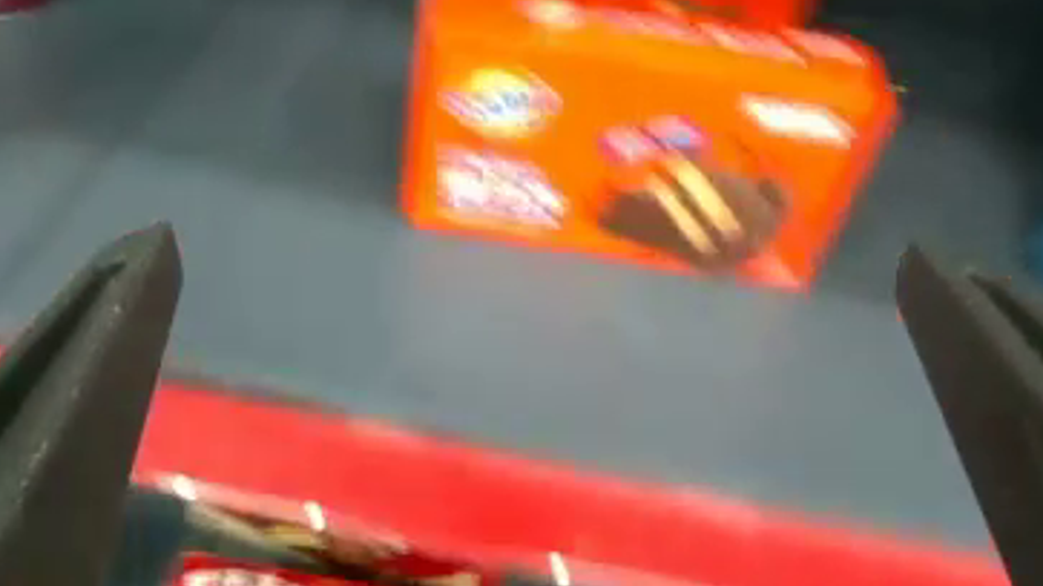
Width-wise, the orange boxes comes in at 10cm.
Judging from the image, the orange boxes is about 17cm long.
